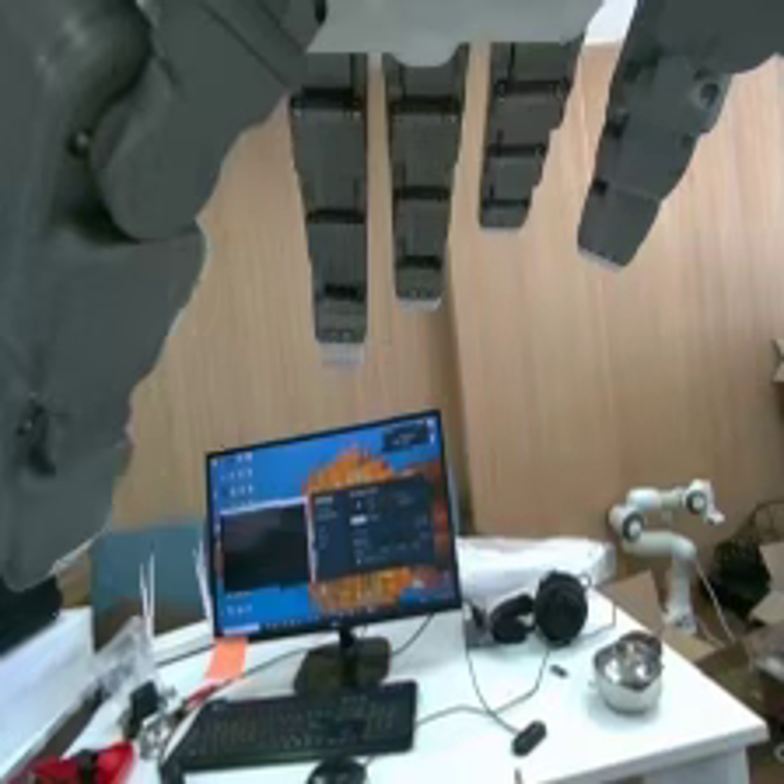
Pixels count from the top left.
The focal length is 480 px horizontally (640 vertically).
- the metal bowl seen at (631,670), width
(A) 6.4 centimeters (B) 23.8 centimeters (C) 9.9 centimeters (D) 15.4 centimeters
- (C)
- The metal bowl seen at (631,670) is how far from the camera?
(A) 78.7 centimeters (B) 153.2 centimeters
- (A)
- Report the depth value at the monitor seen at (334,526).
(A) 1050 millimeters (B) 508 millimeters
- (A)
